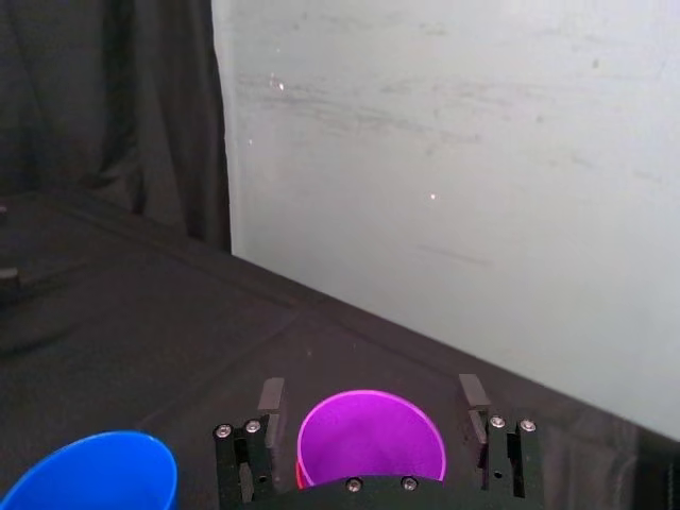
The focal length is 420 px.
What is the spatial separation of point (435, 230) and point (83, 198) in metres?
0.584

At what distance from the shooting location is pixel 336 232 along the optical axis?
0.799 meters

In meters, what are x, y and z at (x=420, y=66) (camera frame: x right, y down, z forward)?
(0.111, -0.285, 0.607)

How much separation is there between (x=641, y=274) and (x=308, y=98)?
0.573 meters

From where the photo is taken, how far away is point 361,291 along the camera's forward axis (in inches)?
32.10

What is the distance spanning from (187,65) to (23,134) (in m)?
0.292

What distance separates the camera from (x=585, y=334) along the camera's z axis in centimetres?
60.1

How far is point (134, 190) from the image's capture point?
815mm

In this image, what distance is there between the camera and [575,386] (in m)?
0.637

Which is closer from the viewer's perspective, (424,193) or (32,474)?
(32,474)

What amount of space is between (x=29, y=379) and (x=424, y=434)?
31.0 centimetres

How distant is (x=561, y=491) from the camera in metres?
0.267

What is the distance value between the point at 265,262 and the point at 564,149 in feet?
2.077

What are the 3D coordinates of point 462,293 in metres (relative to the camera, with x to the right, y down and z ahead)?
(0.196, 0.053, 0.692)

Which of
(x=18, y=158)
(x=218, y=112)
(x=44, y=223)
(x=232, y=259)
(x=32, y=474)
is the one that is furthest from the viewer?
(x=218, y=112)

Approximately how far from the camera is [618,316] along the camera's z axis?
568 mm

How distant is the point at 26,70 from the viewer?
0.639 m

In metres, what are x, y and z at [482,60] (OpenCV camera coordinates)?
(0.186, -0.271, 0.557)

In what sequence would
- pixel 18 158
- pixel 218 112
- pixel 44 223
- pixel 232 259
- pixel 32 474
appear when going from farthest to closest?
1. pixel 218 112
2. pixel 18 158
3. pixel 44 223
4. pixel 232 259
5. pixel 32 474

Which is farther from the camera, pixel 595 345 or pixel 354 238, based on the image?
pixel 354 238

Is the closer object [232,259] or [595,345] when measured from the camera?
[232,259]

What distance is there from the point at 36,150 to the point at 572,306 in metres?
0.880

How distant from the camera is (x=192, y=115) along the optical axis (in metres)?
0.800
